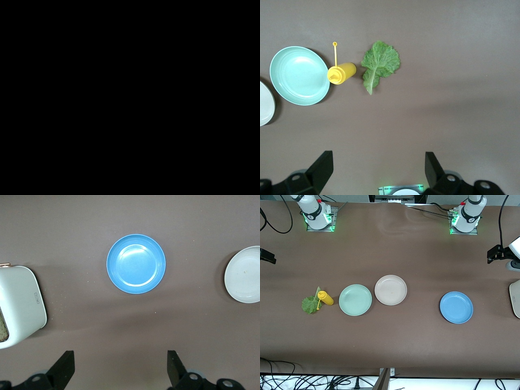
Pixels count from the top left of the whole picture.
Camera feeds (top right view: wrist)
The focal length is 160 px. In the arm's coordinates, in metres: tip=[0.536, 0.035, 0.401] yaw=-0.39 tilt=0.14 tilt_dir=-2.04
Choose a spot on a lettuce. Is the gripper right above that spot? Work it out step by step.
Lettuce: at (379, 62)
Where the gripper would land: (387, 86)
Offset right in the picture: about -0.026 m
Offset up in the picture: about 0.081 m
Picture right, in the arm's axes = (cos(yaw), sin(yaw)) = (cos(-0.39), sin(-0.39)) = (0.925, -0.380)
Picture up, in the arm's axes = (-sin(yaw), cos(yaw)) = (0.380, 0.925)
Move = offset right * picture right + offset up * picture up = -0.026 * (0.925, -0.380) + 0.081 * (0.380, 0.925) = (0.007, 0.085) m
Goal = tip + move = (0.536, 0.035) + (0.007, 0.085) = (0.543, 0.120) m
Length of the move = sqrt(0.007^2 + 0.085^2) = 0.085 m
Lined up (within 0.02 m)? 0.085 >= 0.02, so no
